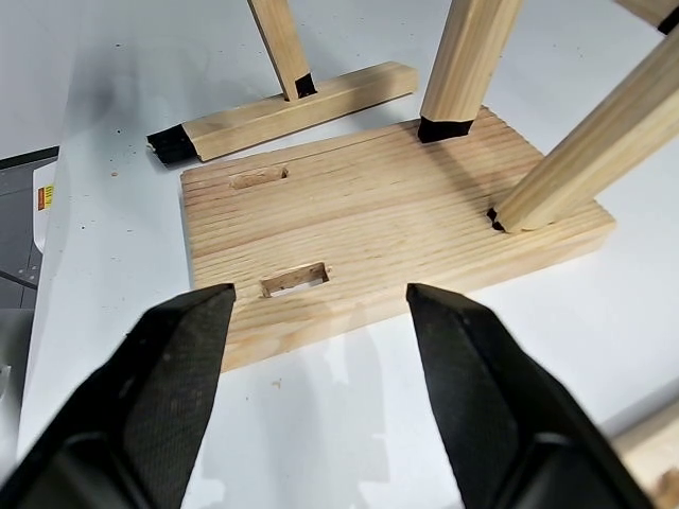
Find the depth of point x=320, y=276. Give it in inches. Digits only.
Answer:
6.9
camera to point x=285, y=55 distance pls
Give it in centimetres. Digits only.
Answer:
22.8
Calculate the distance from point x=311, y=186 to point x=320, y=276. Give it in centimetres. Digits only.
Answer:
6.2
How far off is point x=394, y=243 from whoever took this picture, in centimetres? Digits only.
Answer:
17.5
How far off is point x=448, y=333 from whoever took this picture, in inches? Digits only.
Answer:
3.0
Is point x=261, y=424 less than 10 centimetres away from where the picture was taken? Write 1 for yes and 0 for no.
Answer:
0
